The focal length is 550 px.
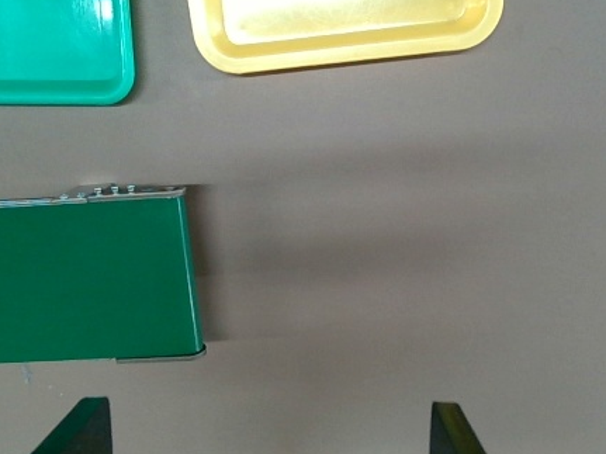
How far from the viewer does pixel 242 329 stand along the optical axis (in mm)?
573

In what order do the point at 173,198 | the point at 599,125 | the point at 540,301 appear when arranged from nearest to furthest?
the point at 173,198 → the point at 599,125 → the point at 540,301

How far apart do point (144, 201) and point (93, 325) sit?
5.07 inches

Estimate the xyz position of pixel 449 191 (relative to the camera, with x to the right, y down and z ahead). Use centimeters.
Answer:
(14.1, -3.4, 52.4)

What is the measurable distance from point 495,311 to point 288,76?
31.4cm

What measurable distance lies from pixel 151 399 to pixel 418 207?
1.169ft

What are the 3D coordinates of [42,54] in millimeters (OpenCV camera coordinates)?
(-240, -160, 500)

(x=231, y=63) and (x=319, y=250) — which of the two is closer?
(x=231, y=63)

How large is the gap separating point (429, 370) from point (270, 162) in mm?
277

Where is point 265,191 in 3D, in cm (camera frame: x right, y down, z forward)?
(-3.7, -3.4, 53.0)

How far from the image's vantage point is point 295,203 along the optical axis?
532mm

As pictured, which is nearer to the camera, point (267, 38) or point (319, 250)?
point (267, 38)

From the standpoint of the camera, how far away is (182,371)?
59.0cm

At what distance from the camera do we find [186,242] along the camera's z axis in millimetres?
482

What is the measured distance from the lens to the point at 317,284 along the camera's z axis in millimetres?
556

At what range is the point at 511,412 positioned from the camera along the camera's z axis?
591 mm

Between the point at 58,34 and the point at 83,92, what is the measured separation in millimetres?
60

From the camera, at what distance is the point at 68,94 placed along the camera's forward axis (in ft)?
1.60

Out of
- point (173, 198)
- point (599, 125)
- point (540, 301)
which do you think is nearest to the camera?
point (173, 198)

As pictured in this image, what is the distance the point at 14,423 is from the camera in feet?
2.02

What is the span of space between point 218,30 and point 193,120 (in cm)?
8.6

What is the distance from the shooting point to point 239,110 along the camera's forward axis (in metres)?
0.51

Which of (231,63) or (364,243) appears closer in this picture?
(231,63)
